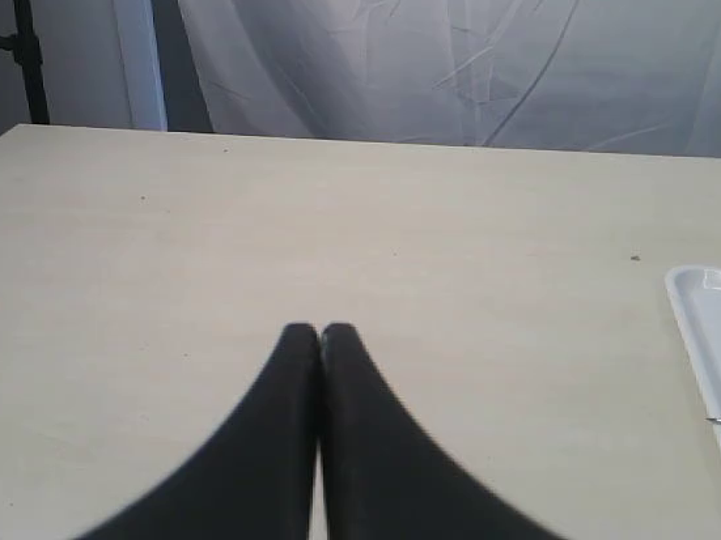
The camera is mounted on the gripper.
**Question:** Is the tray located at column 703, row 305 positioned to the left or right of the gripper in this frame?
**Answer:** right

**Question:** How far ahead of the fingertips, along the approach axis, is the tray located at column 703, row 305?
**Answer:** 0.292m

